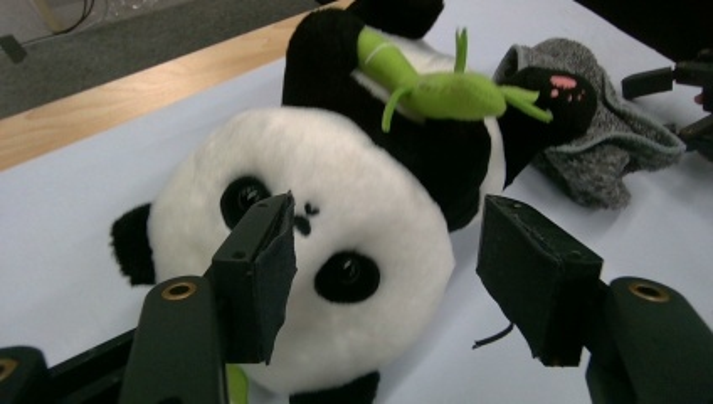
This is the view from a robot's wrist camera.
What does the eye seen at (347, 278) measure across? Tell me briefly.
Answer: Around 2.7 cm across.
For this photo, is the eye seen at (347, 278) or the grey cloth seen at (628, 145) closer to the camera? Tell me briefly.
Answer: Looks like the eye.
